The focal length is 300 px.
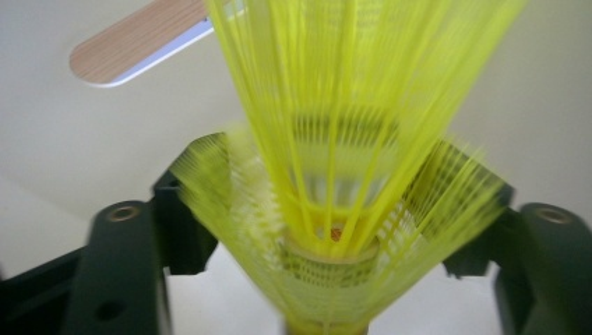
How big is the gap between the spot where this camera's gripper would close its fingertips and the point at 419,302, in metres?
0.110

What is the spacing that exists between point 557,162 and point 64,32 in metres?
0.266

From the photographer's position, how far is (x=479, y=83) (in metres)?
0.210

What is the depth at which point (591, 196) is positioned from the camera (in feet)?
0.610

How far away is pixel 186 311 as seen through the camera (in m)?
0.174

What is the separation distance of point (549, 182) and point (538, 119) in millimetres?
43

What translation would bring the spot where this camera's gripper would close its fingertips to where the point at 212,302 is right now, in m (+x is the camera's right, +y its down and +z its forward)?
(-0.058, 0.076, 0.063)

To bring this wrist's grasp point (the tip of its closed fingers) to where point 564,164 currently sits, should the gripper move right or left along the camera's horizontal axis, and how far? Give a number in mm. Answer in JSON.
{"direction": "right", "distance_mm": 162}

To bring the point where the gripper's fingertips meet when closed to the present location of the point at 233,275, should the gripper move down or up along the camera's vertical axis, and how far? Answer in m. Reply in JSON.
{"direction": "down", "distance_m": 0.062}

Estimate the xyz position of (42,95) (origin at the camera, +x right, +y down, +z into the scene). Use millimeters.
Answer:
(-95, -27, 112)

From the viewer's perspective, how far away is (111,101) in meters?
0.132

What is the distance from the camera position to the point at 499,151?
19.7 cm

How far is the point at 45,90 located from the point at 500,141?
245mm

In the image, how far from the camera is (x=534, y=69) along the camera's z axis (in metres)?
0.209

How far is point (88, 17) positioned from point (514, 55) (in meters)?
0.253

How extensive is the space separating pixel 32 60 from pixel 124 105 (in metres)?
0.037

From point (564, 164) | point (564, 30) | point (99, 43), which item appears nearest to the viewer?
point (99, 43)

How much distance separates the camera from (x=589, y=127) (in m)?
0.196

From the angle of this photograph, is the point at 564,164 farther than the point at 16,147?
Yes

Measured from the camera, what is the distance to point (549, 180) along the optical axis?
190 millimetres

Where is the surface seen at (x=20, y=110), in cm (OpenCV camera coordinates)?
(-10.2, -2.1, 11.1)

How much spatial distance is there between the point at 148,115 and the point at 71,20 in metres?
0.052

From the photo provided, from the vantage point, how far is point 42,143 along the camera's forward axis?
0.406ft

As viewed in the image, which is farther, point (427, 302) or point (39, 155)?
point (427, 302)

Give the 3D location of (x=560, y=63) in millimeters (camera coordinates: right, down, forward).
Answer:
(183, -72, 208)

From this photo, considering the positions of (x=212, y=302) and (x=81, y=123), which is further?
(x=212, y=302)

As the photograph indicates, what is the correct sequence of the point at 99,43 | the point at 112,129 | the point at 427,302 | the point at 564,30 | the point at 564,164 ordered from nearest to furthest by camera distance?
the point at 99,43
the point at 112,129
the point at 427,302
the point at 564,164
the point at 564,30
